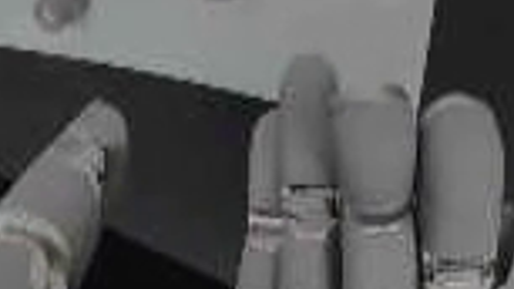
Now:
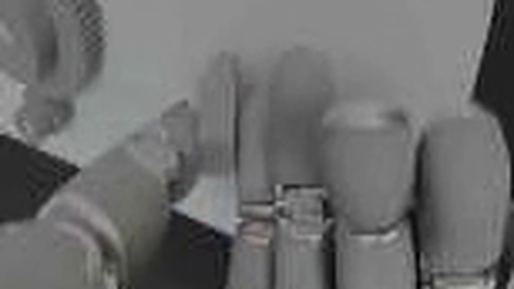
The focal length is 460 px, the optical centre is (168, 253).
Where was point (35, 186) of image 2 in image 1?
[51, 104]
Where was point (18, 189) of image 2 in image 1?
[33, 114]
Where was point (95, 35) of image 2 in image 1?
out of view
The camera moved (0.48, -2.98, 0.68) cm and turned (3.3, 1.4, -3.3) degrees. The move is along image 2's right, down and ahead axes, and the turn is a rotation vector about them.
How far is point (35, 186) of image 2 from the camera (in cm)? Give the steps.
Match in image 1: (51, 104)
Lens distortion: too large to triangulate
Estimated depth ≈ 27.0 cm
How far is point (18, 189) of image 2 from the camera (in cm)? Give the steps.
Match in image 1: (33, 114)
Lens distortion: too large to triangulate
Estimated depth ≈ 29.5 cm
